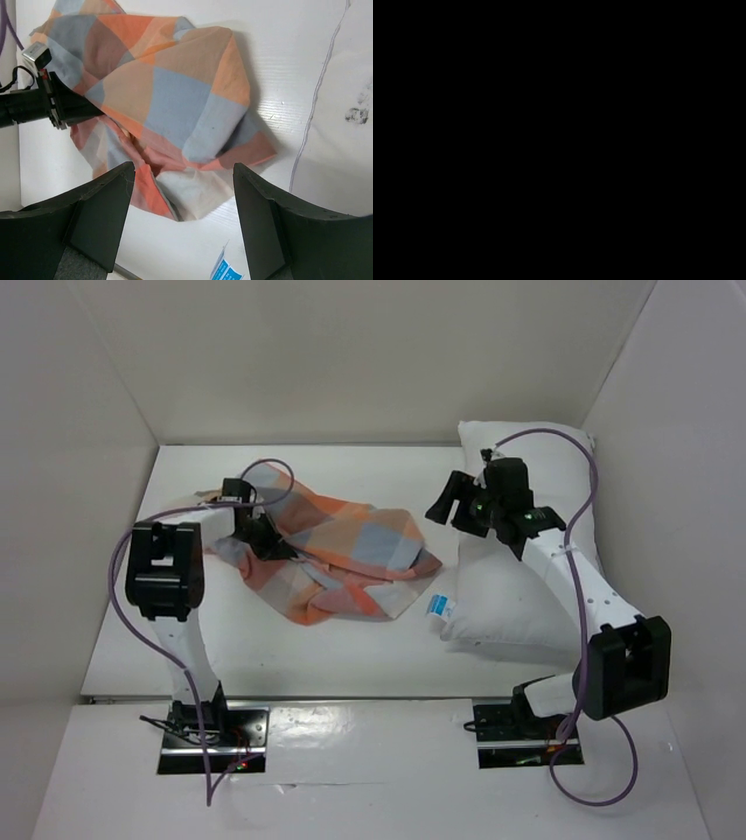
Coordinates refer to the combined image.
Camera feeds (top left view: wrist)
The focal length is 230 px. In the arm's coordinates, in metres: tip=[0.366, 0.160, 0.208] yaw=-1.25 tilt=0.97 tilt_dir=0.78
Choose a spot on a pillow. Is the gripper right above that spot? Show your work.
Pillow: pixel (344, 146)
Going straight down, the gripper lands at: (259, 149)
Gap right in the picture ~ 0.089 m
Gap up in the picture ~ 0.005 m
Picture right, in the arm's axes = (cos(yaw), sin(yaw)) = (cos(-1.25), sin(-1.25)) = (0.315, -0.949)
Picture up, in the arm's axes = (-sin(yaw), cos(yaw)) = (0.949, 0.315)
Move = gap right * picture right + gap up * picture up = 0.089 * (0.315, -0.949) + 0.005 * (0.949, 0.315) = (0.033, -0.083) m
New position = tip + move = (0.366, 0.160) + (0.033, -0.083) = (0.399, 0.077) m
Length of the move = sqrt(0.033**2 + (-0.083)**2) = 0.089 m
Lined up (within 0.02 m)? 0.089 >= 0.02, so no
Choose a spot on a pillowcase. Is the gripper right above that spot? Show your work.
Pillowcase: pixel (169, 88)
Going straight down, the gripper lands at: (259, 149)
Gap right in the picture ~ -0.136 m
Gap up in the picture ~ 0.088 m
Picture right, in the arm's axes = (cos(yaw), sin(yaw)) = (cos(-1.25), sin(-1.25)) = (0.315, -0.949)
Picture up, in the arm's axes = (-sin(yaw), cos(yaw)) = (0.949, 0.315)
Move = gap right * picture right + gap up * picture up = -0.136 * (0.315, -0.949) + 0.088 * (0.949, 0.315) = (0.041, 0.157) m
New position = tip + move = (0.366, 0.160) + (0.041, 0.157) = (0.407, 0.317) m
Length of the move = sqrt(0.041**2 + 0.157**2) = 0.162 m
Lined up (within 0.02 m)? 0.162 >= 0.02, so no
